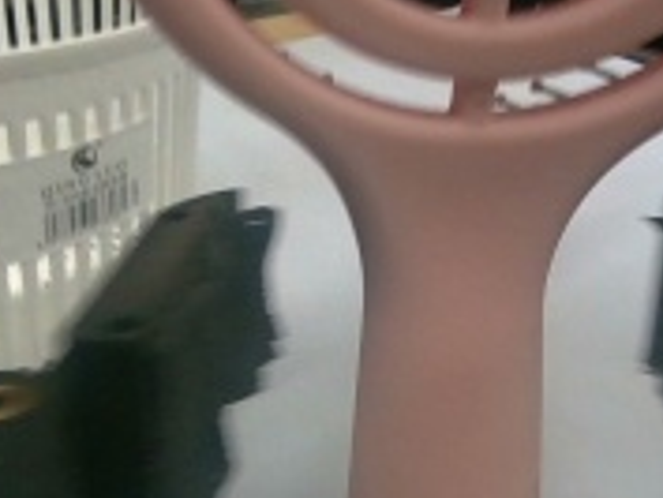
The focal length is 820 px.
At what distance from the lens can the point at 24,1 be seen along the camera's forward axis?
30.2cm

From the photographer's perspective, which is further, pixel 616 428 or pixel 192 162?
pixel 192 162

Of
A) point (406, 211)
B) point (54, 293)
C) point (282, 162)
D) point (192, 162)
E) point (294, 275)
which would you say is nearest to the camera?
point (406, 211)

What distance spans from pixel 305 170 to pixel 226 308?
29.6 cm

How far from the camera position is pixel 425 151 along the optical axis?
7.7cm

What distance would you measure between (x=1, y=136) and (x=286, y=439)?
0.111 meters

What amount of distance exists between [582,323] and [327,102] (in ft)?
0.792

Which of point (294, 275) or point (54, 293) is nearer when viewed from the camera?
point (54, 293)

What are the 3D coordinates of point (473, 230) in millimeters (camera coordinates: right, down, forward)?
(14, -2, 80)

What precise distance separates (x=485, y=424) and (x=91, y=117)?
161 mm

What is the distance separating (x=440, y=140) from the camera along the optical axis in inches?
3.02

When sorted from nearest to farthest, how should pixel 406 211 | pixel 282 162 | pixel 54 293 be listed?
pixel 406 211 → pixel 54 293 → pixel 282 162

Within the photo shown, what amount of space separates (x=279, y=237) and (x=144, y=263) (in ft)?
0.789

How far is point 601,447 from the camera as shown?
0.793ft

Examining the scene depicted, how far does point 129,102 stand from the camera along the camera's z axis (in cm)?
22.4

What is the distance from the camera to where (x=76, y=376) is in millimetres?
74

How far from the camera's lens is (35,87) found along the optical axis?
199mm

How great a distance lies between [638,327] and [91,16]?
0.237 meters

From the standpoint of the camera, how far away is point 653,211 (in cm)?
37.8

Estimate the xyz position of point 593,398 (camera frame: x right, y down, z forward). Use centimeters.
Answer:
(8.5, 4.9, 26.0)

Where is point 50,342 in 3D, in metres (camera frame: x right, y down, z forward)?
(-0.082, 0.027, 0.244)

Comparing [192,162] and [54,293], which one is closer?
[54,293]

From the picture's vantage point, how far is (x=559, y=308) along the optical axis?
30.3 centimetres
